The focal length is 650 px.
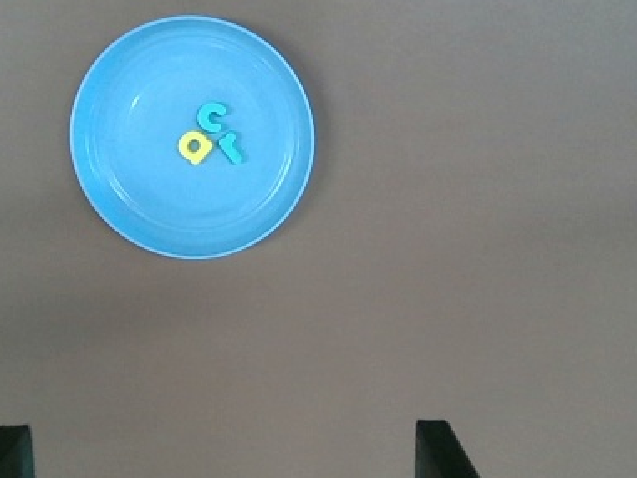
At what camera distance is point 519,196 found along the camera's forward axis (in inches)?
22.56

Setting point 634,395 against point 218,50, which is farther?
point 634,395

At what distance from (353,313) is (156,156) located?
0.731 feet

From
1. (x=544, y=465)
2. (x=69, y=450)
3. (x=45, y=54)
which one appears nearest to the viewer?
(x=45, y=54)

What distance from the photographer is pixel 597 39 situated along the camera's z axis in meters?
0.541

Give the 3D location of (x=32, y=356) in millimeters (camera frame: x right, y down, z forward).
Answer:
(-261, 107, 579)

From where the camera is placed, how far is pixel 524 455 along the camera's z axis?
25.37 inches

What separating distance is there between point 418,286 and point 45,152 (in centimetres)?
34.4

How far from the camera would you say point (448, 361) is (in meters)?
0.612

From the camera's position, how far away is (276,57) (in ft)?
1.645

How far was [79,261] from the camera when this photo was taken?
558mm

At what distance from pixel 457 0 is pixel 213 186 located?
252 mm

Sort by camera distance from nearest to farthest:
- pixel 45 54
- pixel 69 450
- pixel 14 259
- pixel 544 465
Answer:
pixel 45 54
pixel 14 259
pixel 69 450
pixel 544 465

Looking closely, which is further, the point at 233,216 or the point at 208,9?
the point at 233,216

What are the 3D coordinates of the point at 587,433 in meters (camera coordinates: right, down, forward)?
(0.252, 0.182, 0.643)

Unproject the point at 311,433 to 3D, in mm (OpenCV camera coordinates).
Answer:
(-8, 181, 621)

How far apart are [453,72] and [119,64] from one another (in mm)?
274

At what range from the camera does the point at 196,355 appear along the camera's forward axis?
0.591m

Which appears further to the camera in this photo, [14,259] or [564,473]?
[564,473]

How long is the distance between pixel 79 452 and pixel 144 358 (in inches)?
4.58

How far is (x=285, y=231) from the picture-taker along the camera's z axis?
56.5 cm

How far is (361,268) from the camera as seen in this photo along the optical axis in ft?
1.903

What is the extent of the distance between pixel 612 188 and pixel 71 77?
18.56 inches
